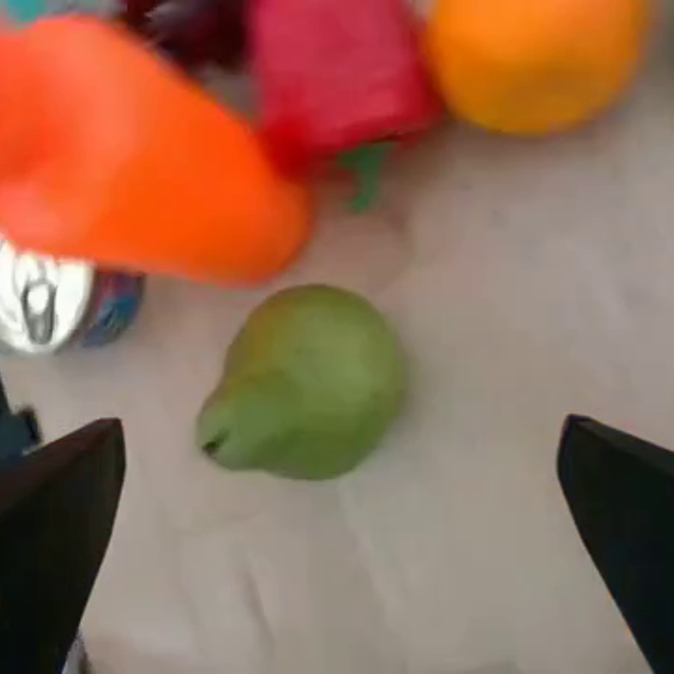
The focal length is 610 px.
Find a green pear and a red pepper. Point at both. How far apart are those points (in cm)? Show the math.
Green pear: pixel (306, 380), depth ≈ 20.8 cm
Red pepper: pixel (332, 68), depth ≈ 20.2 cm
Offset in the image plane ≈ 10.4 cm
Depth offset = 20.8 - 20.2 = 0.6 cm
Straight-line distance = √(offset in the image plane² + depth offset²) = √(10.4² + 0.6²) = 10.4 cm
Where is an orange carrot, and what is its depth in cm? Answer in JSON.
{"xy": [53, 152], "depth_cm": 15.8}
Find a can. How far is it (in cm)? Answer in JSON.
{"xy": [34, 298], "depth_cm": 29.8}
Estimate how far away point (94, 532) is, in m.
0.094
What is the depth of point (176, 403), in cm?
30.0
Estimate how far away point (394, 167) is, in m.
0.255
